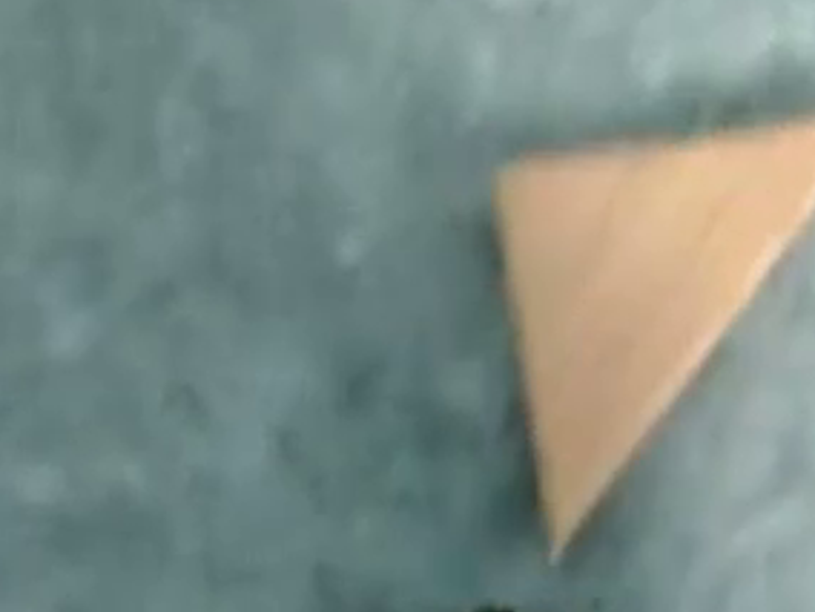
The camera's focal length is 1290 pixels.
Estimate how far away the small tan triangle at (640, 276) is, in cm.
12.1
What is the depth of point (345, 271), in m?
0.121
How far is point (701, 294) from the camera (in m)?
0.121
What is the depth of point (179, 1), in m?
0.121
